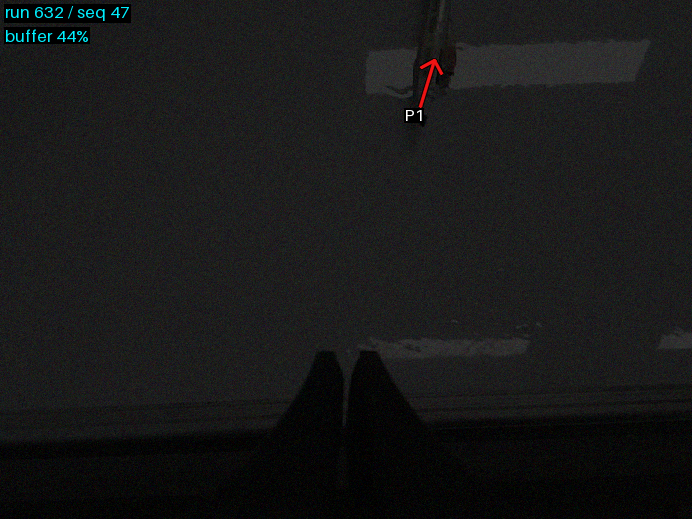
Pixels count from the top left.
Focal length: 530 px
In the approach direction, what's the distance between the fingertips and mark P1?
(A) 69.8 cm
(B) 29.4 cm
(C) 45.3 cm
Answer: B
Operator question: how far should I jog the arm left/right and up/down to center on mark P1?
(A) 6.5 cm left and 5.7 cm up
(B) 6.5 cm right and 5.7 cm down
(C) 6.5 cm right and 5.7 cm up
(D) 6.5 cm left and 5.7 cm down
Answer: C
